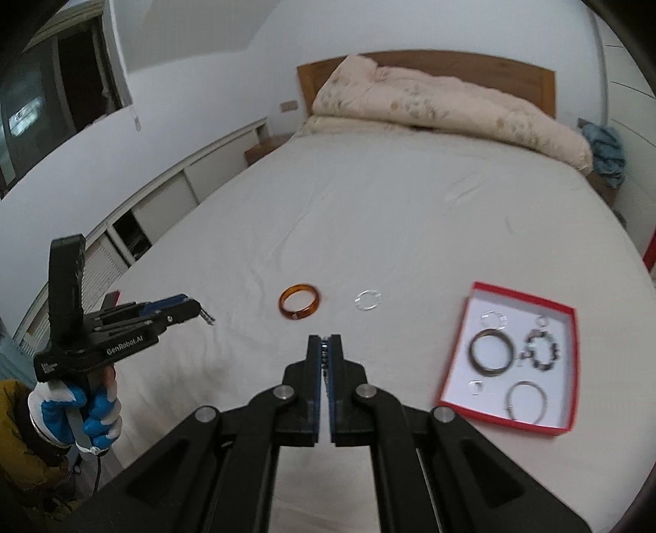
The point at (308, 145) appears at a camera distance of 121 centimeters.
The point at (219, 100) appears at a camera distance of 137 centimeters.
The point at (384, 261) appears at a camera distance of 47 centimeters.
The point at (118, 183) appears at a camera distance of 95 centimeters.
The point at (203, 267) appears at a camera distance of 58 centimeters.
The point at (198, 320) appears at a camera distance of 45 centimeters.
